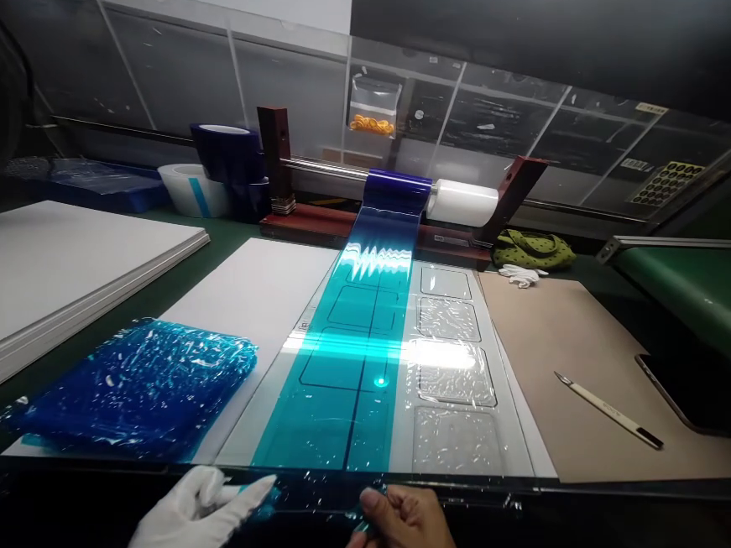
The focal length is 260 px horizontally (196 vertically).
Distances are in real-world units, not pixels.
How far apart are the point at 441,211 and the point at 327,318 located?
371 millimetres

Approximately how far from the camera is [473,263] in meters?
0.560

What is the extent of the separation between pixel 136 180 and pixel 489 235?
850 mm

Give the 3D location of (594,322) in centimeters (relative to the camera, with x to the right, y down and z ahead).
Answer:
(49.7, 14.1, 50.4)

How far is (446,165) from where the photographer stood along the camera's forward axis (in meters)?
0.645

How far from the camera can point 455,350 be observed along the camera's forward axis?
42.9 centimetres

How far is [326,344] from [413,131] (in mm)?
612

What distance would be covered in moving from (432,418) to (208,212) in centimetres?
74.6

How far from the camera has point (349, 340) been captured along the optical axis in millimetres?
436

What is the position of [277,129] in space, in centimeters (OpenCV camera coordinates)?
(-16.3, -35.8, 49.7)

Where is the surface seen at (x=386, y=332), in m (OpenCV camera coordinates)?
(0.038, 0.133, 0.457)

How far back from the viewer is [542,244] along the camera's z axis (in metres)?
0.684

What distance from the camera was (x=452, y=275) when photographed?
0.601 metres

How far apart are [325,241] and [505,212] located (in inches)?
16.77

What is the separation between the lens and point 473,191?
1.696ft

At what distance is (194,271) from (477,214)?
1.911ft

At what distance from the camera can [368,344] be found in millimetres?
430

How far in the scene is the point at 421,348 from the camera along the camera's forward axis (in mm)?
430
